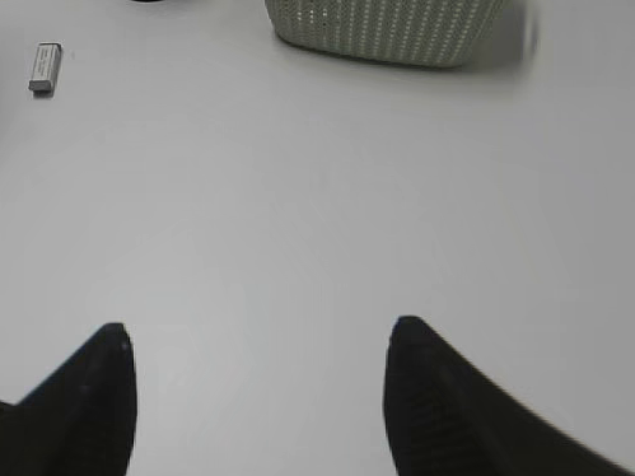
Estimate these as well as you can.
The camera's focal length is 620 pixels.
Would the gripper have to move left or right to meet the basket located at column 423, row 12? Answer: Hmm, right.
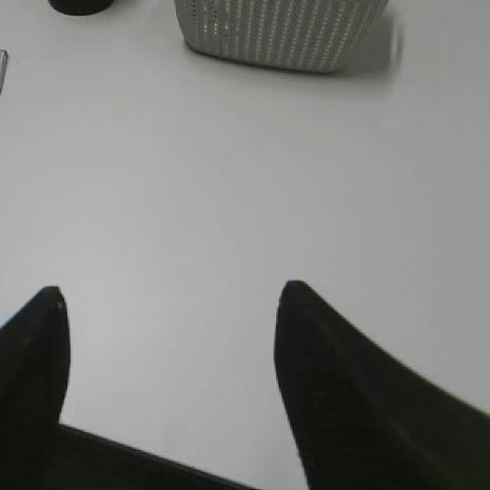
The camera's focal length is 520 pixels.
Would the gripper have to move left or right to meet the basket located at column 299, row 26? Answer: Hmm, right.
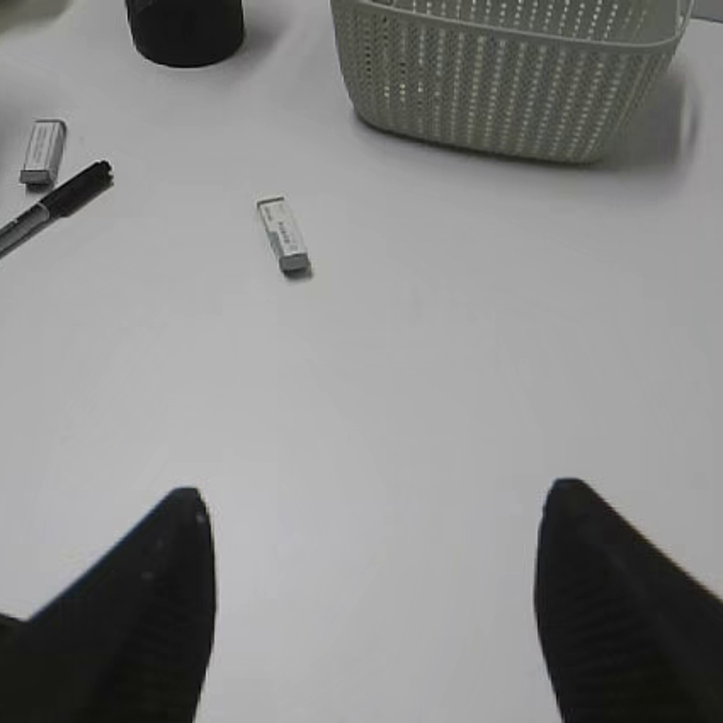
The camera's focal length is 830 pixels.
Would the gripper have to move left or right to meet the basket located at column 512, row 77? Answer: Hmm, right.
